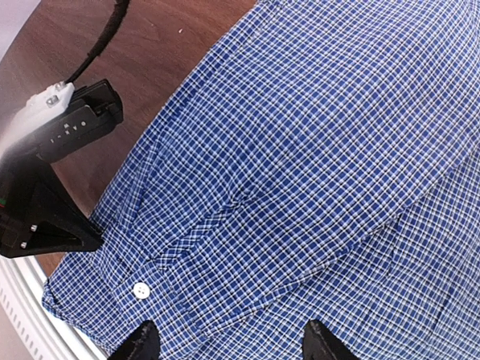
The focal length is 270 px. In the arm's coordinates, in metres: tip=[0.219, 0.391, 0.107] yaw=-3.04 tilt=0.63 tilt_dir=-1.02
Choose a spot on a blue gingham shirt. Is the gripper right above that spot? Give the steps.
Blue gingham shirt: pixel (300, 186)
Going straight down, the gripper lands at: (268, 291)
Offset right in the picture ≈ 0.023 m
Offset up in the picture ≈ 0.068 m
Picture right, in the arm's axes = (cos(yaw), sin(yaw)) = (cos(-3.04), sin(-3.04)) = (-0.995, -0.101)
Picture up, in the arm's axes = (-sin(yaw), cos(yaw)) = (0.101, -0.995)
Move = offset right · picture right + offset up · picture up = 0.023 · (-0.995, -0.101) + 0.068 · (0.101, -0.995) = (-0.016, -0.070) m
Goal = tip + move = (0.219, 0.391) + (-0.016, -0.070) = (0.203, 0.321) m
Distance to move = √((-0.016)² + (-0.070)²) = 0.072 m
Lined up (within 0.02 m)? 0.072 ≥ 0.02, so no
